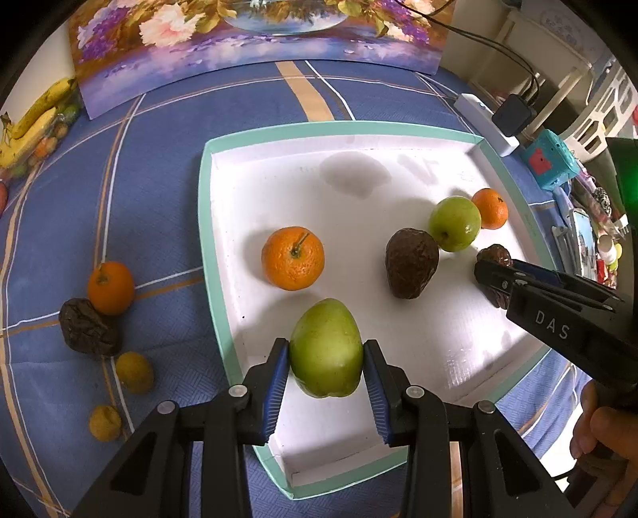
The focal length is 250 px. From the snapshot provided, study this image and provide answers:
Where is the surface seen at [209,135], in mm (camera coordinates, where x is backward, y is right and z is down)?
(-174, -101, -129)

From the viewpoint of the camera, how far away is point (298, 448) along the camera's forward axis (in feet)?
0.394

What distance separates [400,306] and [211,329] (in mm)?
121

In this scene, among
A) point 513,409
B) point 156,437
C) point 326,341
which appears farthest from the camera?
point 513,409

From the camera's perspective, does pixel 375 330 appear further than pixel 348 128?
No

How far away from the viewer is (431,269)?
13.9cm

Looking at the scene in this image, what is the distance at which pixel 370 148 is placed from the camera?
195 mm

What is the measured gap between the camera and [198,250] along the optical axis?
147 millimetres

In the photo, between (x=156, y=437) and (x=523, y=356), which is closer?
(x=156, y=437)

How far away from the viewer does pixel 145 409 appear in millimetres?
110

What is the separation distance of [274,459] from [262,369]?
58 mm

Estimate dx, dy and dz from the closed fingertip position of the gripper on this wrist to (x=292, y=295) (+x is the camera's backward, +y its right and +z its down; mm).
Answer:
(-16, -18, -25)

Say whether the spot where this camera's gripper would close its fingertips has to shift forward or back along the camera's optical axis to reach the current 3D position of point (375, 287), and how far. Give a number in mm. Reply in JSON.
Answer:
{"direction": "forward", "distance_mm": 26}

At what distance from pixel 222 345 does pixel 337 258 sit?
8.9cm

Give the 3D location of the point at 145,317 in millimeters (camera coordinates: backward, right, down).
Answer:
(-129, -116, 25)

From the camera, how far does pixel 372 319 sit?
150 mm

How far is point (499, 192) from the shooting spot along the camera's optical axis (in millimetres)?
211

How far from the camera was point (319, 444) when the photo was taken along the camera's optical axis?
12.3cm

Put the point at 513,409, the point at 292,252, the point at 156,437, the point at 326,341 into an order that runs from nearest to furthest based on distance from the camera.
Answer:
the point at 156,437, the point at 326,341, the point at 292,252, the point at 513,409

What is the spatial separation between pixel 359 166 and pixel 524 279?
15.1cm

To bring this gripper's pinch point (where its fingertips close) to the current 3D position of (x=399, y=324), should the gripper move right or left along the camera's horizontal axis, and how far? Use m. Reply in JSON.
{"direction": "right", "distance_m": 0.050}

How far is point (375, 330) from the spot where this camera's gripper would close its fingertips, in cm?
3.8

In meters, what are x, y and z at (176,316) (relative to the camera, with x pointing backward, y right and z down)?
(-0.133, -0.091, 0.023)

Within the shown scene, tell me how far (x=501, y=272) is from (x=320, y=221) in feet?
0.430

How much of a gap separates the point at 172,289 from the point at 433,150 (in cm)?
26.8

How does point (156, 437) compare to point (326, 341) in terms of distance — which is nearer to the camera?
point (156, 437)

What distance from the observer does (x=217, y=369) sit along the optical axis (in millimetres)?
129
